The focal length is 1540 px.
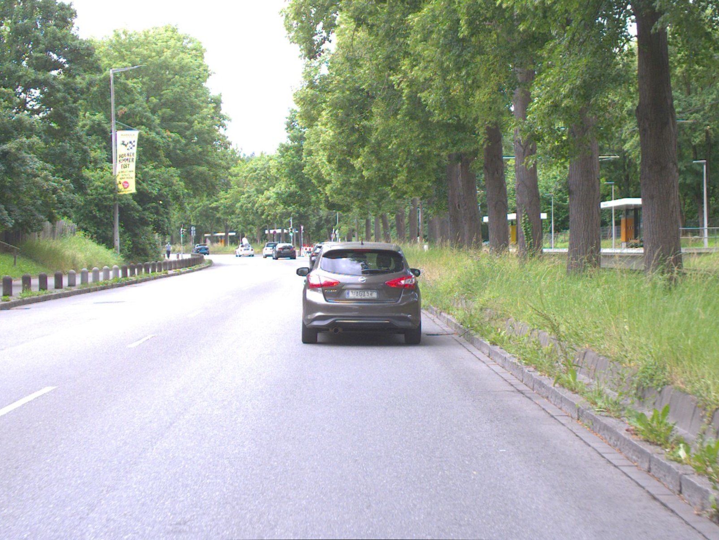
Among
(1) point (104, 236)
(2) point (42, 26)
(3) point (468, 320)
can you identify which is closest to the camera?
(3) point (468, 320)

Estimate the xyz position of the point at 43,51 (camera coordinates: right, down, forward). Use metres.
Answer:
(-13.22, -9.06, 64.27)

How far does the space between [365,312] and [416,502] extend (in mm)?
12479

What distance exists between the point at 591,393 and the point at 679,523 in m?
5.47

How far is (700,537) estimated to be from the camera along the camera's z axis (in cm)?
808

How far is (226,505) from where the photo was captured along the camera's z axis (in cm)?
884

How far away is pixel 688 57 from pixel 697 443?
1388cm

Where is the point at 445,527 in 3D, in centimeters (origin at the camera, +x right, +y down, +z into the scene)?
(46, 137, 827)

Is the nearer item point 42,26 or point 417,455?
point 417,455

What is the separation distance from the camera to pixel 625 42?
2257cm

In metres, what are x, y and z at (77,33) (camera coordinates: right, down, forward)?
(-11.75, -9.77, 64.01)

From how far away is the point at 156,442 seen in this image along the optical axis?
11548 millimetres

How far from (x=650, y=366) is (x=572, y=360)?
1.50 metres

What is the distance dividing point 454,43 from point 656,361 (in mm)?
16564

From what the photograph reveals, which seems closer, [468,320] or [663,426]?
[663,426]

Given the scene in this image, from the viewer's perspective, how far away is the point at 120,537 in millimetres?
7932

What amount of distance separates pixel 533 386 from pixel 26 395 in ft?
17.3

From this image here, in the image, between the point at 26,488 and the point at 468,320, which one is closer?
the point at 26,488

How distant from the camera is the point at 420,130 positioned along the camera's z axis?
146 ft

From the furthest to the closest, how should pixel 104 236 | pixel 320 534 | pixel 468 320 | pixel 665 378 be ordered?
1. pixel 104 236
2. pixel 468 320
3. pixel 665 378
4. pixel 320 534

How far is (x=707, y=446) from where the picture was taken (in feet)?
34.1

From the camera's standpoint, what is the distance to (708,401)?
35.0 ft

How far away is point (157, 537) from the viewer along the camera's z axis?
7932 mm
